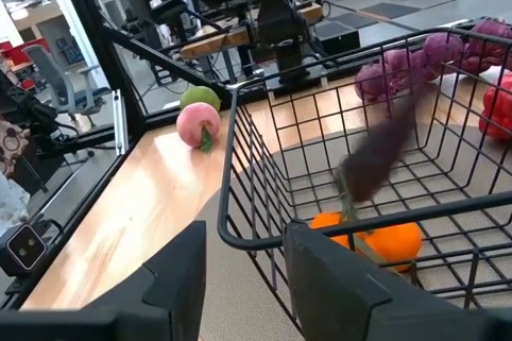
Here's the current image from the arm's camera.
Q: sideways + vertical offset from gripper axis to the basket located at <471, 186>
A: 229 mm right / 66 mm down.
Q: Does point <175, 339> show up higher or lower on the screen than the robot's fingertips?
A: Lower.
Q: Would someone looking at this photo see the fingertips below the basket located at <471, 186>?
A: Yep.
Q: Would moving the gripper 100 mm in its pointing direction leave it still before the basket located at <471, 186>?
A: Yep.
